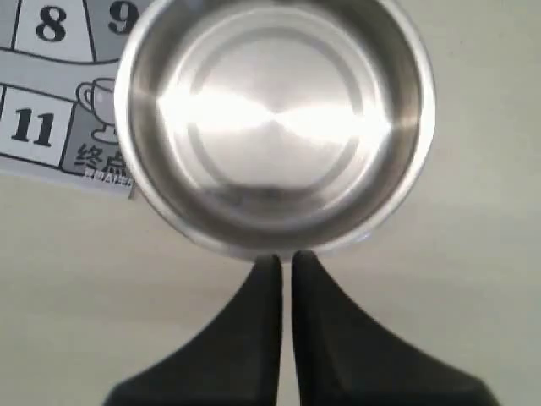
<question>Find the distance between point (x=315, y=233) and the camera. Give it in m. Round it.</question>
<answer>approx. 0.25 m</answer>
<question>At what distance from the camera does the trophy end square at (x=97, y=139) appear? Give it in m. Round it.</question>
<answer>approx. 0.28 m</answer>
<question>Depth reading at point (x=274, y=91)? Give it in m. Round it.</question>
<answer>approx. 0.27 m</answer>
